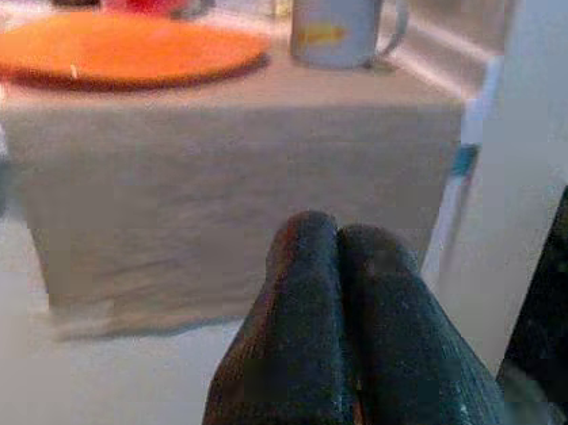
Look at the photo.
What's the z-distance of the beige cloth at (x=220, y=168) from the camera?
Around 15.2 inches
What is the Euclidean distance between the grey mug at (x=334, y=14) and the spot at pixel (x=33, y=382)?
Around 15.7 inches
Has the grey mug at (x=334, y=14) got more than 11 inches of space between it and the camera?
Yes
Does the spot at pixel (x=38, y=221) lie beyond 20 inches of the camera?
No
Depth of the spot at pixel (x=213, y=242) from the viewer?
Around 16.6 inches
